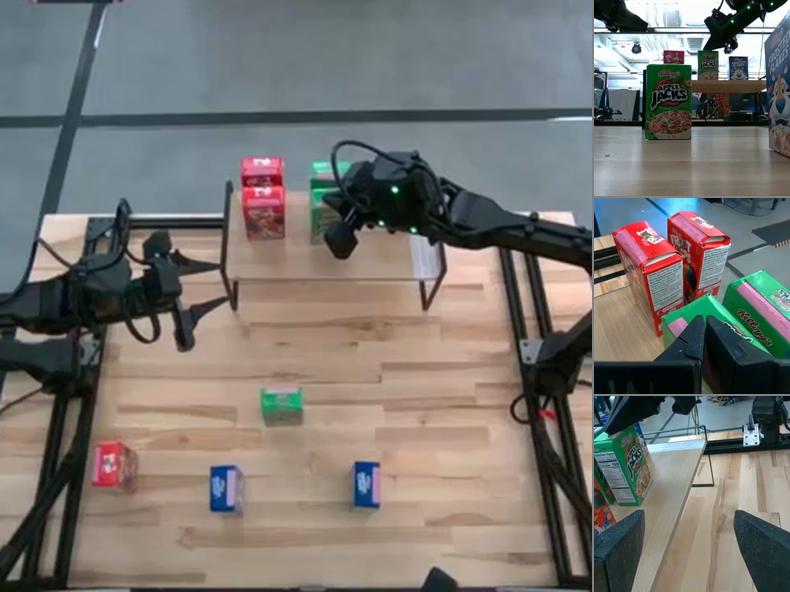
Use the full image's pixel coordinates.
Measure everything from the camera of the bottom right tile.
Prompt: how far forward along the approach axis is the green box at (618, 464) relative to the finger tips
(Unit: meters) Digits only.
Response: 0.185

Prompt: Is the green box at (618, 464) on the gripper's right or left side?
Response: left

